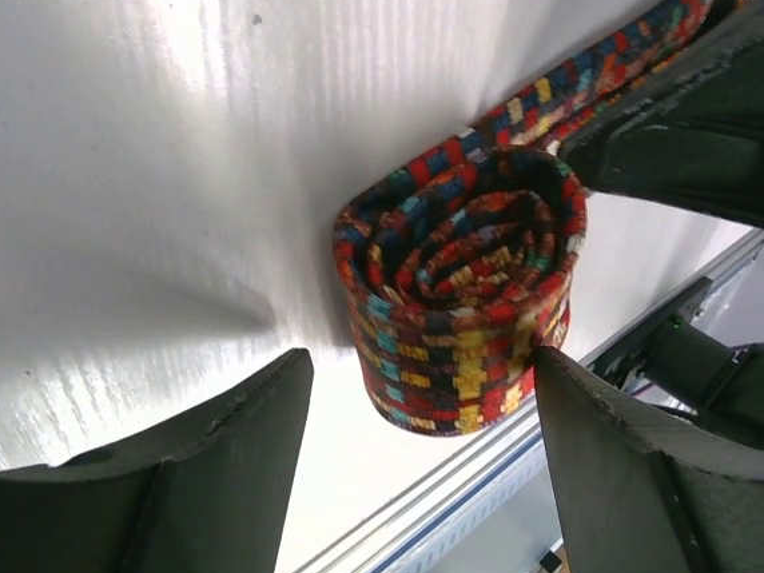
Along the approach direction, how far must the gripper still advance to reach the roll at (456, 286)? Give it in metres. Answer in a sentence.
The approach depth from the fingertips to the roll at (456, 286) is about 0.018 meters.

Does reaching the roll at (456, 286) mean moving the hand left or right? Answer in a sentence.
The side of the gripper that the roll at (456, 286) is on is the right.

